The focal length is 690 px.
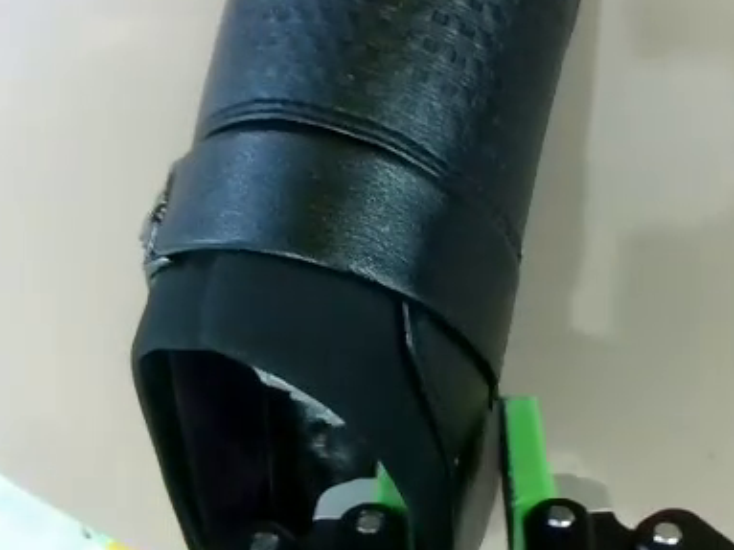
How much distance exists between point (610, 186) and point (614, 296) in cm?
3.0

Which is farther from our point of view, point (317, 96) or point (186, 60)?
point (186, 60)

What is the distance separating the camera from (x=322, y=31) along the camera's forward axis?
113 mm

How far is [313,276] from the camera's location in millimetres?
105

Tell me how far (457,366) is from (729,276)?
0.096 meters

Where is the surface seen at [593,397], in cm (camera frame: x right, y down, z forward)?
(6.5, 3.6, 19.1)

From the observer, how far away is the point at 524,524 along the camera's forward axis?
10.4cm

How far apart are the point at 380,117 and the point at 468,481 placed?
65 millimetres

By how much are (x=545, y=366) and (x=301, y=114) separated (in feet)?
0.383

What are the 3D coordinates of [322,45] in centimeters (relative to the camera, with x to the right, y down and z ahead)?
(-0.8, -3.8, 11.3)

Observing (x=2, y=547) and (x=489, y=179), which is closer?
(x=489, y=179)

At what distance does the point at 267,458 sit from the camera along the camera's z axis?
0.155 metres

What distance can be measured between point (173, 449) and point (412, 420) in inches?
2.53

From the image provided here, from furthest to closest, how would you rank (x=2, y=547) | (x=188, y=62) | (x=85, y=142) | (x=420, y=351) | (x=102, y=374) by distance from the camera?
(x=2, y=547), (x=102, y=374), (x=85, y=142), (x=188, y=62), (x=420, y=351)

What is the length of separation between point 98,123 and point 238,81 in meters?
0.147

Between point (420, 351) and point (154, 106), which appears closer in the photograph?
point (420, 351)

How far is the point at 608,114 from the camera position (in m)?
0.167

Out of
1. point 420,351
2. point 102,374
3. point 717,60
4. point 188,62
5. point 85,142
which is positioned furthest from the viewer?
point 102,374

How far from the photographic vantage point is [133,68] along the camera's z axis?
228mm

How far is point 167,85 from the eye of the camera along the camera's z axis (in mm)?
224

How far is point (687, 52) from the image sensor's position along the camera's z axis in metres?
0.154

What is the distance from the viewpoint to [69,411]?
0.301 metres

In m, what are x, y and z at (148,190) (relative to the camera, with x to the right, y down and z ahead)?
(-0.079, -0.029, 0.240)
